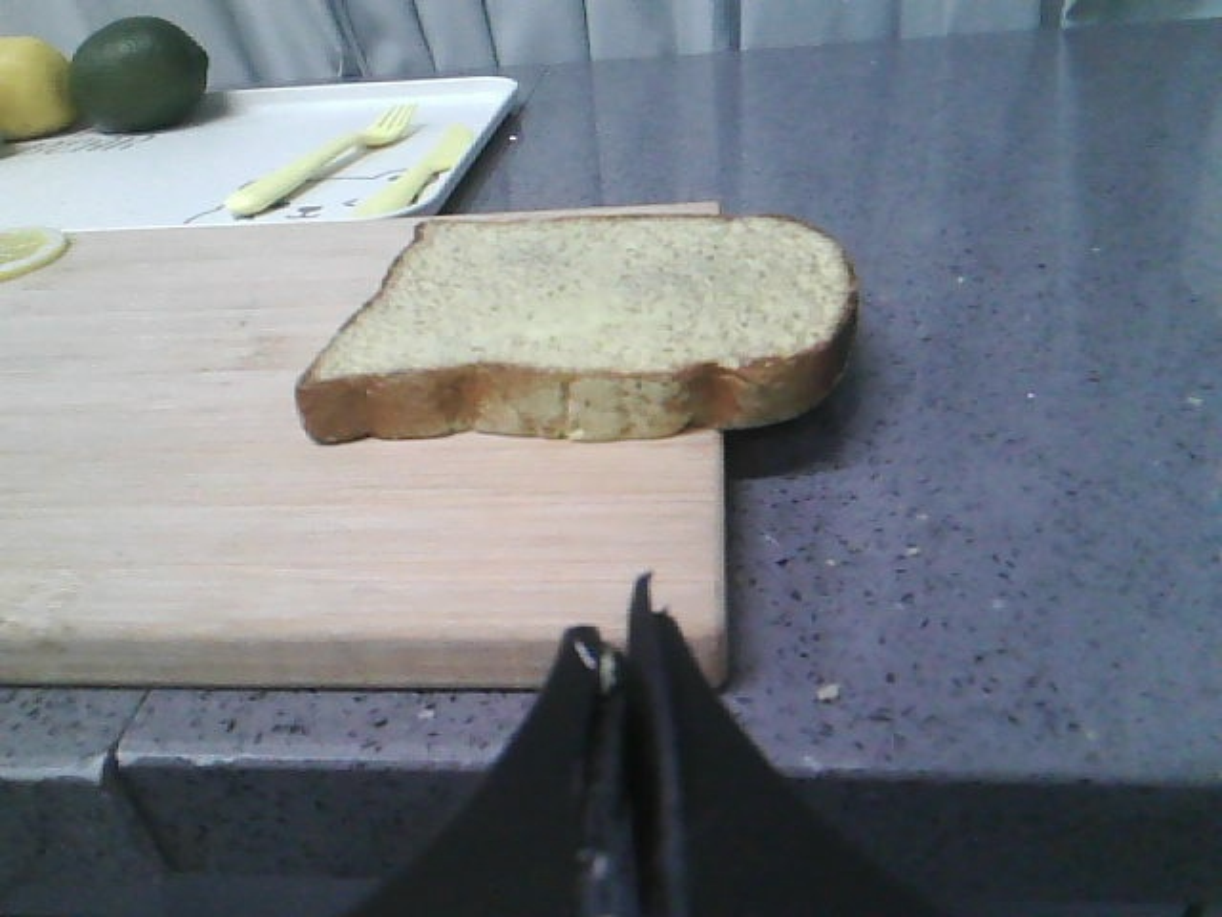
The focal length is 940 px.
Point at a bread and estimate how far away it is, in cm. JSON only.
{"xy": [562, 325], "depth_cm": 25.4}
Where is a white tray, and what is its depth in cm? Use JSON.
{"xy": [86, 180], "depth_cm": 52.7}
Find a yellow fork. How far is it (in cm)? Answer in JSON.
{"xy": [270, 190], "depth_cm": 45.9}
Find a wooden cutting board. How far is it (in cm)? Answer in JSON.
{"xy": [188, 543], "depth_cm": 21.5}
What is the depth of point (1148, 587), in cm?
20.1
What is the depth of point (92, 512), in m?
0.23
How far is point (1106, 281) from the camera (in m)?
0.33
